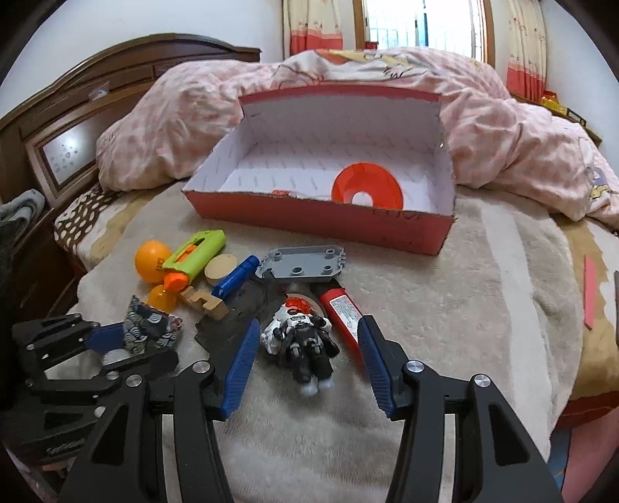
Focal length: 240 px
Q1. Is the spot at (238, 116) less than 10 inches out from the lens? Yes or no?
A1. no

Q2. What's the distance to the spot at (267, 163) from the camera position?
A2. 12.1 inches

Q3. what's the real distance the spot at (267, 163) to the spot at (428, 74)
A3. 10.9 inches

